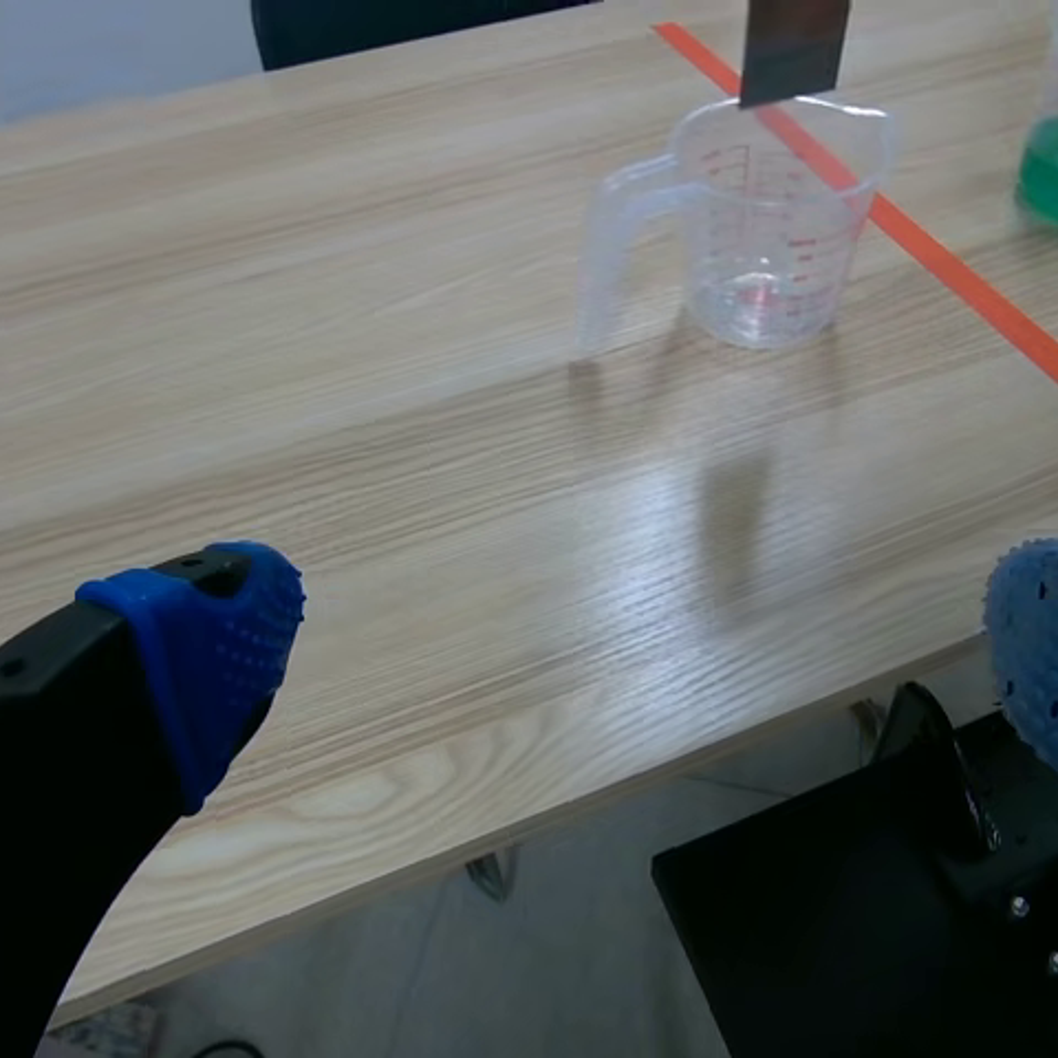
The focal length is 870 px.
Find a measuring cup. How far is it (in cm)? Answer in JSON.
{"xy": [772, 221], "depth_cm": 34.6}
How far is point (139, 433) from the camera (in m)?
0.394
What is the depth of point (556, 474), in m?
0.369
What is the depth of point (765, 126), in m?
0.396
